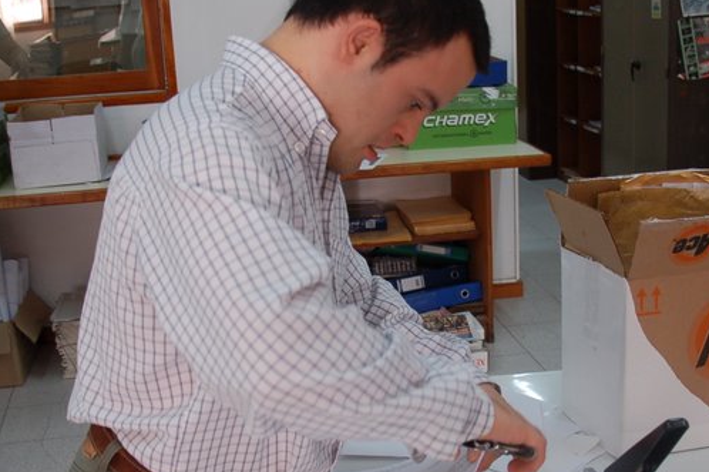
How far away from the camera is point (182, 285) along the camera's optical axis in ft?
3.15

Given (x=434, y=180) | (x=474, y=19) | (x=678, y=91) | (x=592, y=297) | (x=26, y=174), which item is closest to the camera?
(x=474, y=19)

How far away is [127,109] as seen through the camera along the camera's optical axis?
14.2ft

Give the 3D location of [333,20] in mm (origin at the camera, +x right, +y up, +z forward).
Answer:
(-21, 224, 1103)

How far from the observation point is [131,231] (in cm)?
105

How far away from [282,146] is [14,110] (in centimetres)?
342

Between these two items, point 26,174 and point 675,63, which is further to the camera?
point 675,63

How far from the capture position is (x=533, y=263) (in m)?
5.31

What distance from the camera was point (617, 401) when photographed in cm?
150

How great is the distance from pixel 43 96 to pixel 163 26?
57cm

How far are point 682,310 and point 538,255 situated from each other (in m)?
4.02

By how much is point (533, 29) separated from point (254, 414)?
6956 mm

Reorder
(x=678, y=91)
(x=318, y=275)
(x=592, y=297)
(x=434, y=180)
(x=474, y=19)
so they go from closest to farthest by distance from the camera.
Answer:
(x=318, y=275) < (x=474, y=19) < (x=592, y=297) < (x=434, y=180) < (x=678, y=91)

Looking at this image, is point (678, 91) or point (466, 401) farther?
point (678, 91)

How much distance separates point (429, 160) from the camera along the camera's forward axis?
3.95m

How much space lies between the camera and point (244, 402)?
0.94 m

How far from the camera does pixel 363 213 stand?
165 inches

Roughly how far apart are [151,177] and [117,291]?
157 mm

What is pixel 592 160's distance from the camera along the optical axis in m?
6.99

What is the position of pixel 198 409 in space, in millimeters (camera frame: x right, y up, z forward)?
(-171, -191, 1125)

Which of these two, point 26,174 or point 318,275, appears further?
point 26,174

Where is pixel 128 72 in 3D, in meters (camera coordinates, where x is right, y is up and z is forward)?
(-0.93, 0.67, 4.37)

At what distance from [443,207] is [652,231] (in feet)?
9.73
